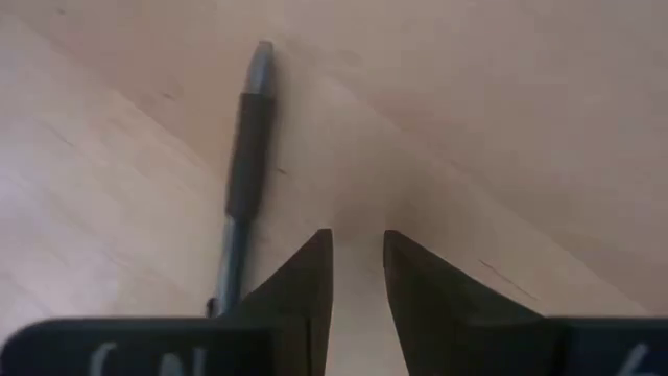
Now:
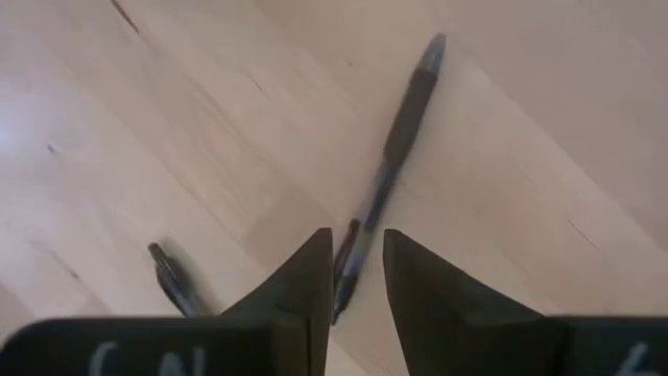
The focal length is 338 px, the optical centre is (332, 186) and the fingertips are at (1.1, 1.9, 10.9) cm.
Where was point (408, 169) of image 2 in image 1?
[268, 223]
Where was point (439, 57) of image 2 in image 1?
[271, 73]
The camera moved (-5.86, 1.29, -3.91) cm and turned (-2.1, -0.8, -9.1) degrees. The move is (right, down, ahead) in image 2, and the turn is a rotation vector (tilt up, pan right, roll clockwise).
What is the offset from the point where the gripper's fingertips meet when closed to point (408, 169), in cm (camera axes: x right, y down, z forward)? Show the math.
In image 1: (268, 223)
Lens distortion: small
Without the rotation = (268, 223) rotated by (2.1, 0.8, 9.1) degrees = (269, 200)
Shift in x = 269 - 408 = -139 px
Pixels from centre = 269 - 332 = -63 px
Depth = (focal length * move right - pixels from centre * move ahead) / shift = (338 * (-5.86) - (-63) * (-3.91)) / (-139) = (-1980.68 - 246.33) / (-139) = -2227.01 / (-139) = 16.0 cm
Right of the camera = (x - centre x) * depth / focal length = (408 - 332) * 16.0 / 338 = 3.6 cm
Down from the camera = (y - centre y) * depth / focal length = (169 - 186) * 16.0 / 338 = -0.8 cm
Offset = (right, down, depth) - fingertips = (3.6, -0.8, 16.0) - (1.1, 1.9, 10.9) = (2.5, -2.7, 5.1) cm
Would closing now pinch that exact spot? no
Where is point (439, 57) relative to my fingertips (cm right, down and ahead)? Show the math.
In image 1: (271, 73)
Lens distortion: small
Without the rotation = (271, 73) rotated by (2.1, 0.8, 9.1) degrees = (295, 51)
Shift in x = 295 - 439 = -144 px
Pixels from centre = 295 - 332 = -37 px
Depth = (focal length * move right - pixels from centre * move ahead) / shift = (338 * (-5.86) - (-37) * (-3.91)) / (-144) = (-1980.68 - 144.67) / (-144) = -2125.35 / (-144) = 14.8 cm
Right of the camera = (x - centre x) * depth / focal length = (439 - 332) * 14.8 / 338 = 4.7 cm
Down from the camera = (y - centre y) * depth / focal length = (57 - 186) * 14.8 / 338 = -5.6 cm
Offset = (right, down, depth) - fingertips = (4.7, -5.6, 14.8) - (1.1, 1.9, 10.9) = (3.6, -7.5, 3.9) cm
Would closing now pinch that exact spot? no
